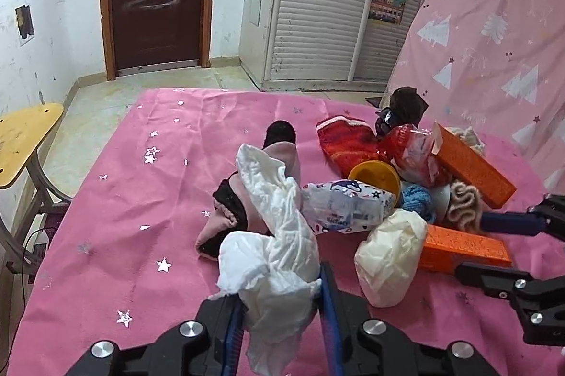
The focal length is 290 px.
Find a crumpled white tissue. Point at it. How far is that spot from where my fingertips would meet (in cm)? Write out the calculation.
Where the fingertips would meet: pixel (281, 277), depth ≈ 13.1 cm
Crumpled white tissue: pixel (276, 253), depth ≈ 9.9 cm
Forward = object depth - fingertip depth = 9.9 - 13.1 = -3.2 cm
Right of the fingertips ≈ -0.2 cm
Down from the fingertips ≈ -1.7 cm
Straight-line distance = sqrt(forward^2 + right^2 + down^2) = sqrt((-3.2)^2 + (-0.2)^2 + (-1.7)^2) = 3.6 cm
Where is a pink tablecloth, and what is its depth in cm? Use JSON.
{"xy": [127, 219], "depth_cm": 18.5}
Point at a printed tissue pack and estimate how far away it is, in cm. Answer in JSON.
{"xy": [347, 205], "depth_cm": 16.7}
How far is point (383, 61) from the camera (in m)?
2.220
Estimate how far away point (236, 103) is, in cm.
31.5
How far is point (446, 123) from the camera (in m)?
1.379
